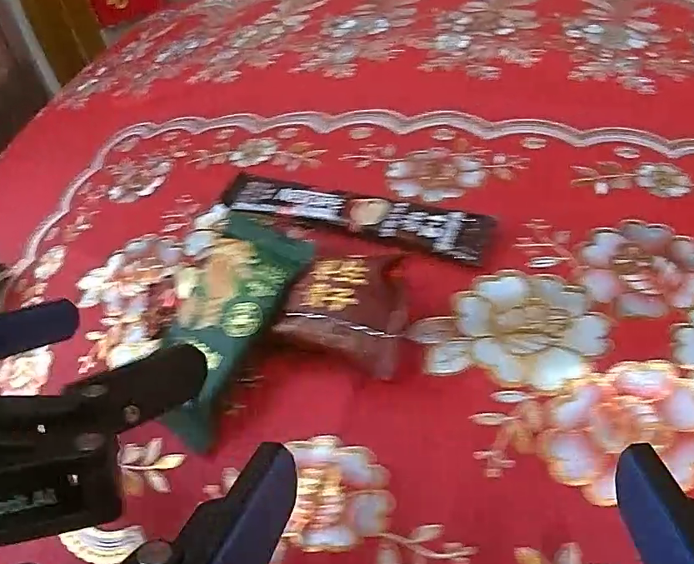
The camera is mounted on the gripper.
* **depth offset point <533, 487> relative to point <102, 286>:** -4.7 in.
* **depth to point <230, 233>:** 8.9 in.
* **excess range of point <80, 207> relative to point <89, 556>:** 6.2 in.
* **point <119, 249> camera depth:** 11.2 in.
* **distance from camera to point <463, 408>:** 7.0 in.
